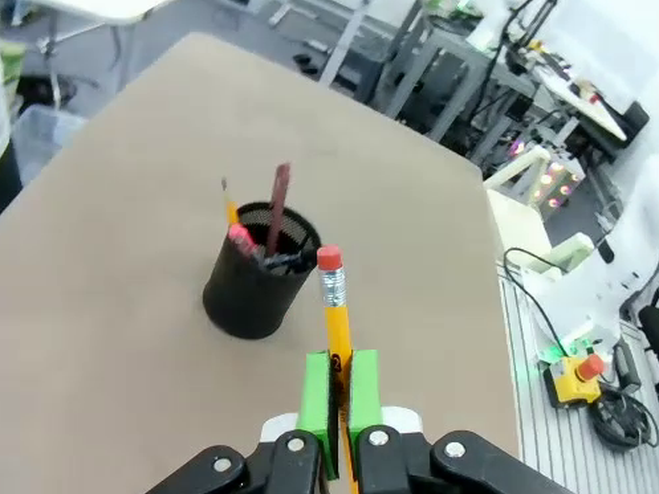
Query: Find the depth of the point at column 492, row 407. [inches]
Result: around 20 inches
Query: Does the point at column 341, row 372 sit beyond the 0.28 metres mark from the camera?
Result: no
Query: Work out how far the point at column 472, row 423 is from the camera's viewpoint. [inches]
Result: around 19 inches
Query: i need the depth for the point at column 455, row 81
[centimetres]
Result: around 258 centimetres
